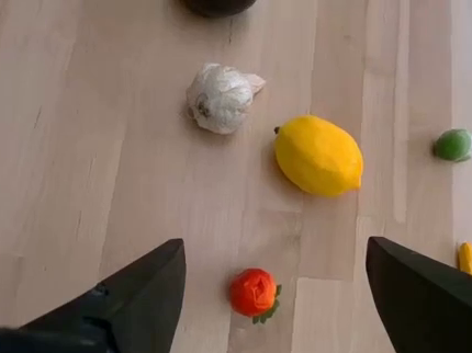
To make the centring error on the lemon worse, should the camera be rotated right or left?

left

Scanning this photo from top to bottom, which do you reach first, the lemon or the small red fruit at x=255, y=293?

the lemon

